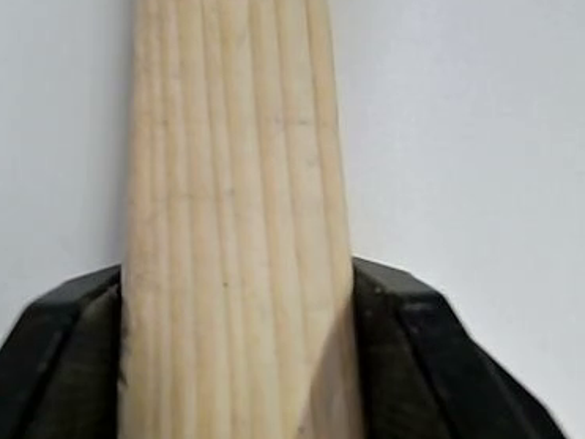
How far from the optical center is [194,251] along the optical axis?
0.082 metres

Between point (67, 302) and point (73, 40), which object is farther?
point (73, 40)

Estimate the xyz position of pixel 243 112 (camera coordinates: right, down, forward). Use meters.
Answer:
(-0.009, -0.020, 0.089)

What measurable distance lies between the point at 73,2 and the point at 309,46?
0.060m

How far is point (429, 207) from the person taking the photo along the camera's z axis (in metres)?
0.108

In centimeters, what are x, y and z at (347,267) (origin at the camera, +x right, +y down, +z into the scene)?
(0.9, 0.8, 8.4)

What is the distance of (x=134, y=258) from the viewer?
82 millimetres

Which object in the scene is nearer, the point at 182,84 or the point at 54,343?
the point at 54,343

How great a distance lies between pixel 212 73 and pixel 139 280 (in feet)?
0.135

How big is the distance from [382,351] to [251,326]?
0.021 metres

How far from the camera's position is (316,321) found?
0.080 m

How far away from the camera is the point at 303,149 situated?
8.8cm

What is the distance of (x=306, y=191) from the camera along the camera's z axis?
8.6 cm

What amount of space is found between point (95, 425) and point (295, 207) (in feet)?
0.157

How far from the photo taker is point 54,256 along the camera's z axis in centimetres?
10.0

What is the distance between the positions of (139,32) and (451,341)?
0.263 ft

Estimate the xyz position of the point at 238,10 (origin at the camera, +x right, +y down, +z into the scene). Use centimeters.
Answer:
(-1.1, -4.1, 9.4)

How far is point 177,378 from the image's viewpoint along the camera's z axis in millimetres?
76

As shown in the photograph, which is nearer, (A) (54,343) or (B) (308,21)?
(A) (54,343)

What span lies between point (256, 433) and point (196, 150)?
4.9 centimetres

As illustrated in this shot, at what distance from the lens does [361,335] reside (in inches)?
3.20
